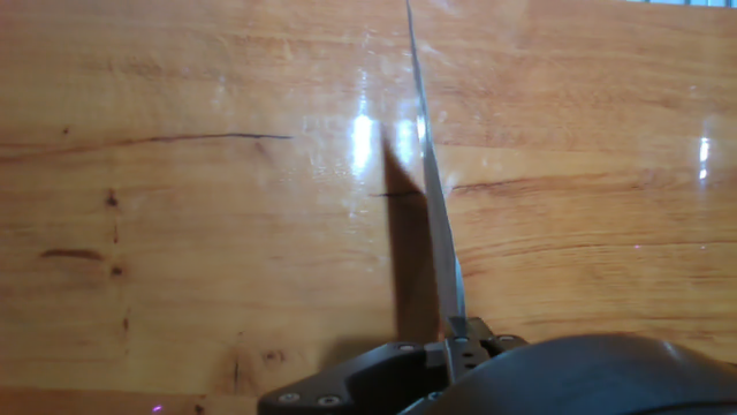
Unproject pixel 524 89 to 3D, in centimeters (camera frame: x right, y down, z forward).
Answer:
(15.9, -12.8, 55.7)

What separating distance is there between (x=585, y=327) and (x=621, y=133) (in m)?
0.211

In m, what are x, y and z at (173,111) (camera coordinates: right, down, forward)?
(-0.211, -0.103, 0.546)

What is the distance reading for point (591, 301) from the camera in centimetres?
55.7

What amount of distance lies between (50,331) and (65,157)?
17.9cm

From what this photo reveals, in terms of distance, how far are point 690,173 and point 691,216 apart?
0.150ft

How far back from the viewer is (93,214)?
54.0cm

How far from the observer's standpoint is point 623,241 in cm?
55.8

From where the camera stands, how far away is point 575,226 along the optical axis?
1.827 ft

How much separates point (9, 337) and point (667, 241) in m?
0.694

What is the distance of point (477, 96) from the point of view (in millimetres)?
555

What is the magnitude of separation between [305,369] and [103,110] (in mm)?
342

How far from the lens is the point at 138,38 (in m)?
0.546

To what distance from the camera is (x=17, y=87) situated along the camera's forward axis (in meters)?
0.540

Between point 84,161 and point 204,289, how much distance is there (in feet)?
0.593

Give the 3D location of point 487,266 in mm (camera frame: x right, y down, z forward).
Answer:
(119, 61, 555)

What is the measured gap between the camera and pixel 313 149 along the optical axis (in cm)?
55.0

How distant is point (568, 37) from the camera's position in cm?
55.9
